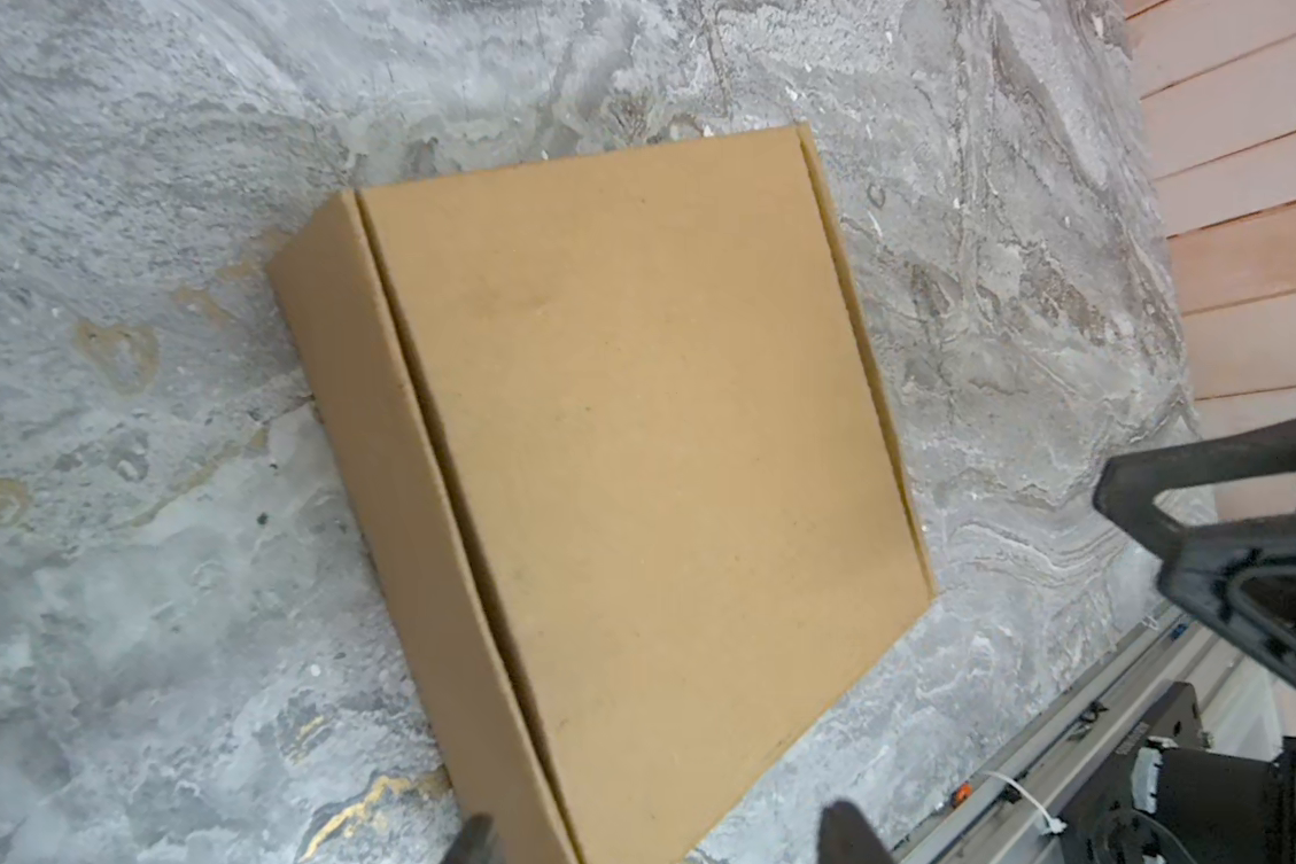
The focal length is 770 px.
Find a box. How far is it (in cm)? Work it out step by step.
Location: (580, 337)
Edges: (525, 165), (748, 787)
Size in the image = √((748 − 525)² + (787 − 165)²) = 661 px
Actual size ≈ 14.9 cm
Distance from the camera = focal length × actual size ÷ size in the image = 770 × 14.9 ÷ 661 = 17.4 cm
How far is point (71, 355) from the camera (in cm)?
15.8
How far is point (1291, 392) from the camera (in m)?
0.641
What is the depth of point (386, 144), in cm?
20.7
